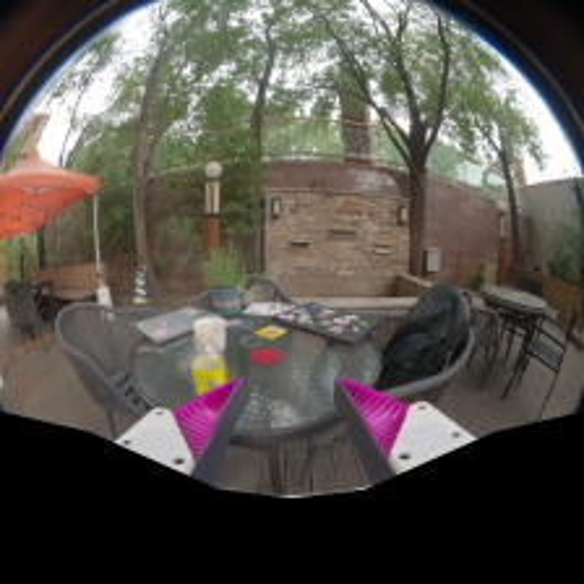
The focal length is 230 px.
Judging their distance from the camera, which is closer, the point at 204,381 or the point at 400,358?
the point at 204,381

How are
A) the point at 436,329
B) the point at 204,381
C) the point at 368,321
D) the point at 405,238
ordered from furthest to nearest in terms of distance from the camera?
the point at 405,238, the point at 368,321, the point at 436,329, the point at 204,381

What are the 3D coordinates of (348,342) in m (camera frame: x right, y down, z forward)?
(0.165, 0.158, 0.664)

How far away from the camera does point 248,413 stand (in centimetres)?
38.3

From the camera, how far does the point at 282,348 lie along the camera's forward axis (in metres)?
0.66

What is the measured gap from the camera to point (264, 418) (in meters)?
0.37

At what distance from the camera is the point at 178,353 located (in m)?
0.58

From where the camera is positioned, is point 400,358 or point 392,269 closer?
point 400,358

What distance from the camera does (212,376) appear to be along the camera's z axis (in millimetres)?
347

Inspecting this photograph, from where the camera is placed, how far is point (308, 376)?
516 millimetres

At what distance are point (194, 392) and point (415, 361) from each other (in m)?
0.62

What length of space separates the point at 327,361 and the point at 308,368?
64 millimetres

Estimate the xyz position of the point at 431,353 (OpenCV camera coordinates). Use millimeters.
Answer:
(411, 186, 569)

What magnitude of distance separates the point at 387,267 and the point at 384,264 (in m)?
0.07

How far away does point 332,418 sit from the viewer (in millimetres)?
375

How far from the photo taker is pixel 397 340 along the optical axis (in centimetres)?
78.4

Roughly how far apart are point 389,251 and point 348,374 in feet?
12.24

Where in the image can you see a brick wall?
(340, 230)

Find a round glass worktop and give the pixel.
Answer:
(293, 366)
